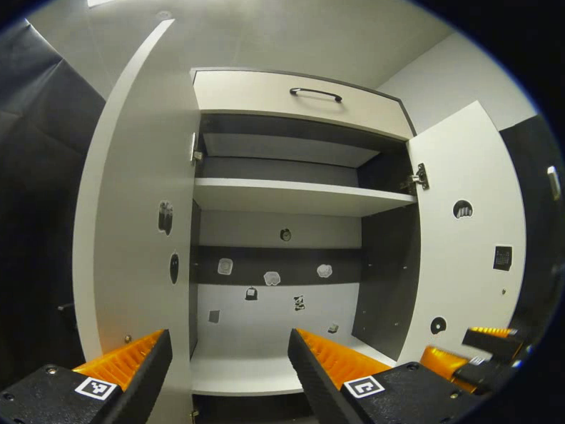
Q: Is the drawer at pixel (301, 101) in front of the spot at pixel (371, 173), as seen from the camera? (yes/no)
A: Yes
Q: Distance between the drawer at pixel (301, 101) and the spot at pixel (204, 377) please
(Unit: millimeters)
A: 702 mm
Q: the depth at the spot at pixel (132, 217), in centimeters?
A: 13.4 cm
